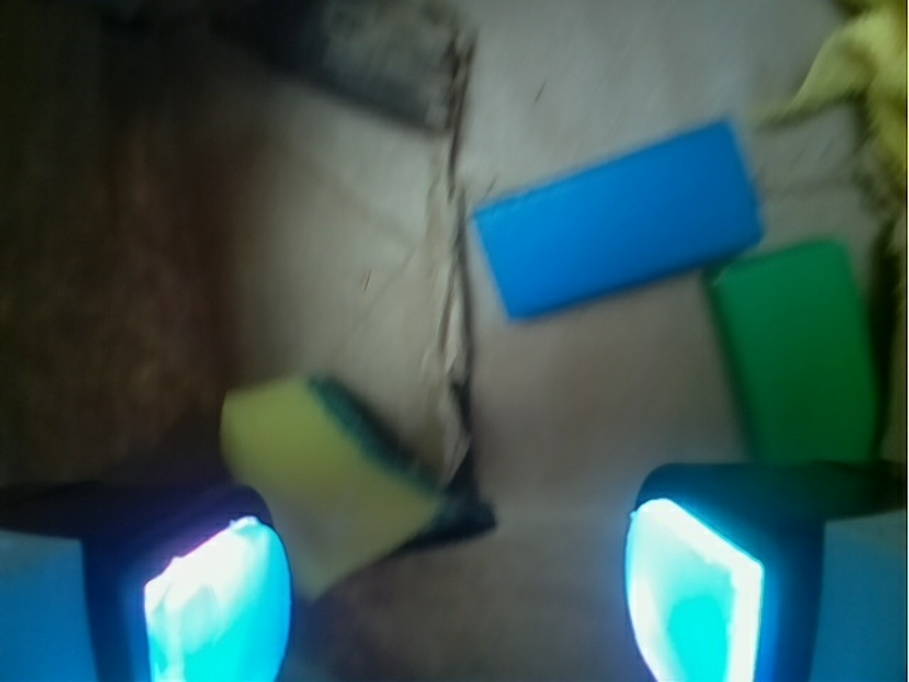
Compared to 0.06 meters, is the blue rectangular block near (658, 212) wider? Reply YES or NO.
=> NO
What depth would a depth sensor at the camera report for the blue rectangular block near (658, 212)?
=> The blue rectangular block near (658, 212) sits 0.103 meters from the camera.
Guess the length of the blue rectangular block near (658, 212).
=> A ruler laid along the blue rectangular block near (658, 212) would read about 0.059 meters.
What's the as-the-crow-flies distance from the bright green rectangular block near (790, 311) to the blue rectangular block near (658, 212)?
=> The direct distance between the bright green rectangular block near (790, 311) and the blue rectangular block near (658, 212) works out to 0.038 meters.
